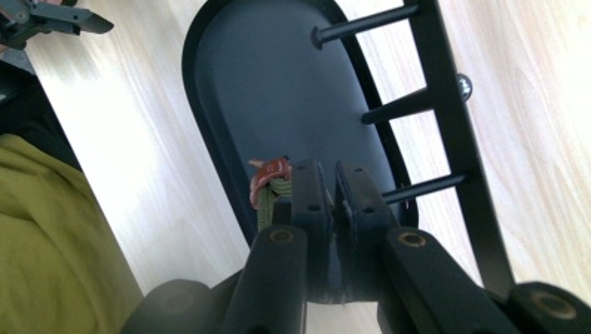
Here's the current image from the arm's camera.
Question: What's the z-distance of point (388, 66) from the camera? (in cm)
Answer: 29.8 cm.

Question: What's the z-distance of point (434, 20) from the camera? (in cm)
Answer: 11.4 cm.

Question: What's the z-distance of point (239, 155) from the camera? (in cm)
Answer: 30.7 cm.

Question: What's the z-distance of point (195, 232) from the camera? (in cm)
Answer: 31.6 cm.

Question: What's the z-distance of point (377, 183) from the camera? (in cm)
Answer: 30.6 cm.

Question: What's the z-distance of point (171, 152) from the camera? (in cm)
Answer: 30.9 cm.

